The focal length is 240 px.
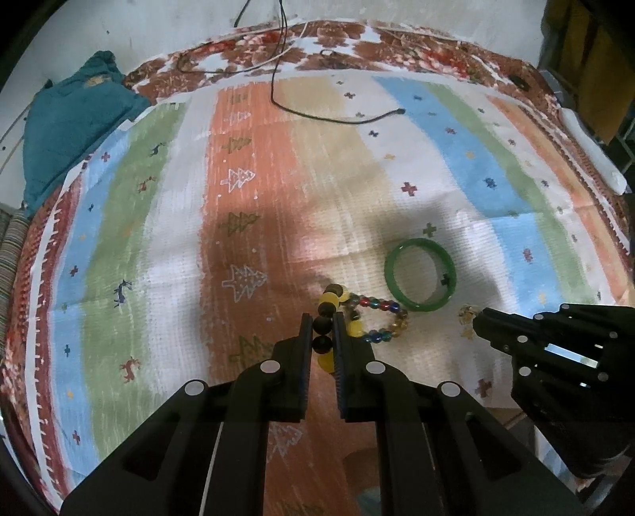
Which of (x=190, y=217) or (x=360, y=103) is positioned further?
(x=360, y=103)

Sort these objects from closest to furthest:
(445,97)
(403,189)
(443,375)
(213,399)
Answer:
1. (213,399)
2. (443,375)
3. (403,189)
4. (445,97)

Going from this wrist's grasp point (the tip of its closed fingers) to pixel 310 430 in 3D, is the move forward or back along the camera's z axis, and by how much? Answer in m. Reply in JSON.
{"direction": "forward", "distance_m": 0.025}

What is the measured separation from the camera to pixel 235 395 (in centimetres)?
6.3

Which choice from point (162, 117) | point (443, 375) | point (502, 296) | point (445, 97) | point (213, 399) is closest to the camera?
point (213, 399)

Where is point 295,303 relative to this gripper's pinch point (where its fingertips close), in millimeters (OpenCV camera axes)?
(-22, 0, 75)

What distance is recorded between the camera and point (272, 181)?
0.863ft

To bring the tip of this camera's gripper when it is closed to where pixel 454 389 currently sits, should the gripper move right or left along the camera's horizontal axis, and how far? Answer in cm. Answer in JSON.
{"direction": "right", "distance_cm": 4.4}

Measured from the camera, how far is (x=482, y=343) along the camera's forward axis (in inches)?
7.43

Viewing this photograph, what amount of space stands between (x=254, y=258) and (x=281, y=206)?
0.212ft

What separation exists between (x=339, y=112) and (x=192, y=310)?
337 millimetres

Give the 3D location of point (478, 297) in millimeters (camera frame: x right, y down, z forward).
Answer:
(157, 36, 208)

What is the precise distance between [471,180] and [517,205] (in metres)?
0.084

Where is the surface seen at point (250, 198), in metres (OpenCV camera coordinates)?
(-0.077, -0.069, 0.251)

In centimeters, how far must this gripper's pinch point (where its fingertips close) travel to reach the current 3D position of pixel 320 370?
7.1

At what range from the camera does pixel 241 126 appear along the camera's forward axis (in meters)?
0.306

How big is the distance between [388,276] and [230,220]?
0.543 ft

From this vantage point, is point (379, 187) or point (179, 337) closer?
point (179, 337)

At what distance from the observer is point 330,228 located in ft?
0.779

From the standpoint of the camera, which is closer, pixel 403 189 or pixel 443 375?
pixel 443 375

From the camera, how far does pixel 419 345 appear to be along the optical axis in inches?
7.53

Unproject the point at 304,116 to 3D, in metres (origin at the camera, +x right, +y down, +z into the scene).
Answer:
(-0.025, -0.216, 0.317)

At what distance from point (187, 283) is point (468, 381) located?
0.277m

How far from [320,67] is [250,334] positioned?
1.805ft

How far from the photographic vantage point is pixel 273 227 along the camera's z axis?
0.771ft

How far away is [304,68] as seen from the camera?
411 mm

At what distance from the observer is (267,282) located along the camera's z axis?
8.36 inches
